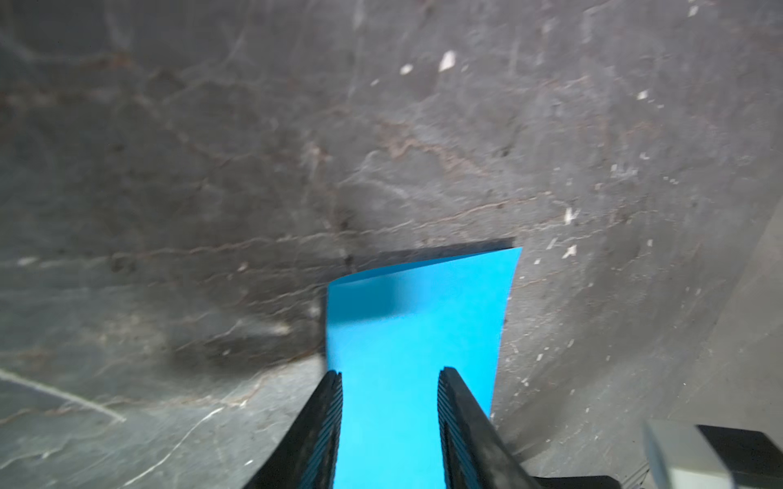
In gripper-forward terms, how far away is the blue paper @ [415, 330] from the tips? around 3.0 centimeters
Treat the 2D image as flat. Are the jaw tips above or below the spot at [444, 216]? below
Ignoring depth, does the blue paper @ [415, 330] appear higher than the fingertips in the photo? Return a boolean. true
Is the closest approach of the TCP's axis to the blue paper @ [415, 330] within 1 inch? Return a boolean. true
